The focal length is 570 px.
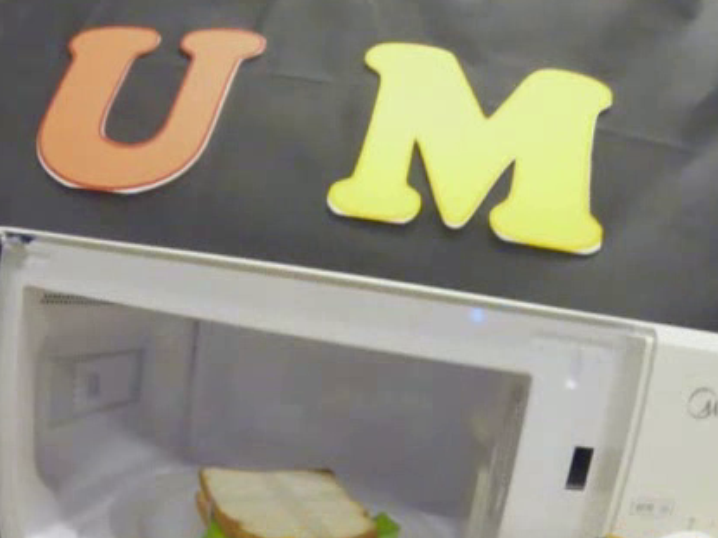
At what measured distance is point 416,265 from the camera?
681 mm

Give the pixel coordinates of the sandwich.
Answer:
[286,512]

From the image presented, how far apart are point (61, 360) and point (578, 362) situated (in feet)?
1.005

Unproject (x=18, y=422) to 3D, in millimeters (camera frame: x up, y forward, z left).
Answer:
(-90, 264, 200)

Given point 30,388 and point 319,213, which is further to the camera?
point 319,213

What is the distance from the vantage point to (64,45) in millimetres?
766

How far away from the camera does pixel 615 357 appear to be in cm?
21.8

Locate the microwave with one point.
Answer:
(398, 461)

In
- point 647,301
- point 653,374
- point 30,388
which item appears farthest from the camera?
point 647,301

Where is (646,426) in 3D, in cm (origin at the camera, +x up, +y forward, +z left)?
(-7.1, 19.3, -11.5)

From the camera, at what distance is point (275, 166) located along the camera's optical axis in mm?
710

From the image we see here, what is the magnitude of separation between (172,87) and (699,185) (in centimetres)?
74.6

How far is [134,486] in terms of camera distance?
0.384 metres

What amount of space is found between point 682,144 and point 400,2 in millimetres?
470

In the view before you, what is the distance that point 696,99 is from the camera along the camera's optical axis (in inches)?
26.26

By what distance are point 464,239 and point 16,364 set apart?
537 mm

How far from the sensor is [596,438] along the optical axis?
0.214 metres

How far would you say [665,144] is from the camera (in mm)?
662

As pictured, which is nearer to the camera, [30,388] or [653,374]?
[653,374]
